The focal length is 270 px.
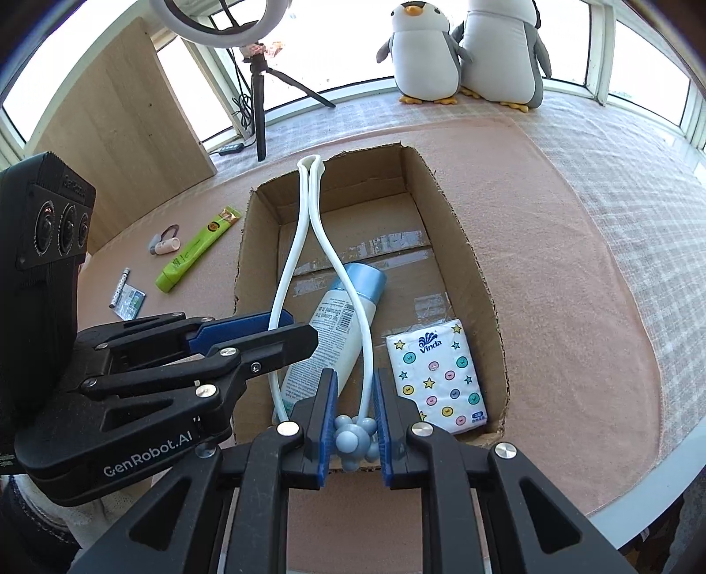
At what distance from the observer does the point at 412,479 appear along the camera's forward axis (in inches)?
2.58

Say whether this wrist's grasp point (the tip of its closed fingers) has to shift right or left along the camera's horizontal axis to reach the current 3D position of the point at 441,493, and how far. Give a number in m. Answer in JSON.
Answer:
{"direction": "right", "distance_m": 0.020}

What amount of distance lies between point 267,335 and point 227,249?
25.4 centimetres

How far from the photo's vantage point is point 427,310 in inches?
8.59

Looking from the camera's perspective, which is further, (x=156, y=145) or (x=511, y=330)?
(x=156, y=145)

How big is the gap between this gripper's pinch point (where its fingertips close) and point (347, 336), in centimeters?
6.6

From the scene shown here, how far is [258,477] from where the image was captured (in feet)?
0.187

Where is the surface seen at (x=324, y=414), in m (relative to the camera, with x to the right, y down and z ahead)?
(-0.010, 0.037, 0.088)

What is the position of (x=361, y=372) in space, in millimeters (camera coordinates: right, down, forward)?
(6, 51, 209)

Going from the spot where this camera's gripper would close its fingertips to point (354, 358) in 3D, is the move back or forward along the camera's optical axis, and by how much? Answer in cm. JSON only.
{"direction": "forward", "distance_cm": 6.5}

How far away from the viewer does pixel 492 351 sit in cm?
14.6

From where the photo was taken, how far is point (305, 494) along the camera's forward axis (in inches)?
7.12

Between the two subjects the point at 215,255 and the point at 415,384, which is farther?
the point at 215,255

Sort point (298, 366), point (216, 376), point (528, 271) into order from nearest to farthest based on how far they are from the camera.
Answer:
point (216, 376) < point (298, 366) < point (528, 271)

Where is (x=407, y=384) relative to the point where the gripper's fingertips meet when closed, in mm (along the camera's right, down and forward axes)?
(33, 13, 38)

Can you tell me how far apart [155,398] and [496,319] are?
0.165 m

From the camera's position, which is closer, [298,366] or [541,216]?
[298,366]

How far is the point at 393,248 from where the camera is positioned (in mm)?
250

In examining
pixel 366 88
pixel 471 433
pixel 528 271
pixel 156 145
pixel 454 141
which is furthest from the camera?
pixel 366 88

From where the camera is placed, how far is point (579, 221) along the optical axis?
0.218m

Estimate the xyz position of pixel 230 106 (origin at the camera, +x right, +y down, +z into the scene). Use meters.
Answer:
(-0.246, -0.397, 0.390)

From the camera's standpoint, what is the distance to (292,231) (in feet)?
0.955

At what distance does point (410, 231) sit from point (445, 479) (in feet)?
0.758

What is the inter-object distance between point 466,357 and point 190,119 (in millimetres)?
706

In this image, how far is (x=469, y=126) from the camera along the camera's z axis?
0.324 meters

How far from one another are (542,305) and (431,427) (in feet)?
0.617

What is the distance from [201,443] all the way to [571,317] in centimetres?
26.9
